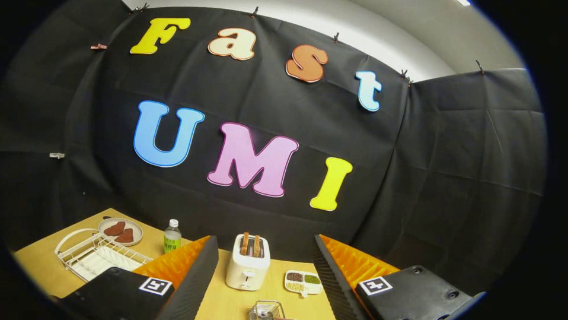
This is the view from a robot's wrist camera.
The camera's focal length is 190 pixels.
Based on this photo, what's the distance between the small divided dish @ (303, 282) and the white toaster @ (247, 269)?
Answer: Just about 280 millimetres.
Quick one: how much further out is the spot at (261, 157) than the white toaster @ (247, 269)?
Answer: by 367 millimetres
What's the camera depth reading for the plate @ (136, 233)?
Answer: It's 566 millimetres away.
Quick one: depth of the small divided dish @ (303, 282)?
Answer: Maybe 600 millimetres.
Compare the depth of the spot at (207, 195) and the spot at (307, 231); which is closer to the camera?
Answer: The spot at (207, 195) sits closer.
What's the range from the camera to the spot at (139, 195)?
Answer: It's about 720 millimetres away.
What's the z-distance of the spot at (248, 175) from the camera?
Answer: Somewhere near 829 millimetres.
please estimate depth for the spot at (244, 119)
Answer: The spot at (244, 119) sits about 824 millimetres away.
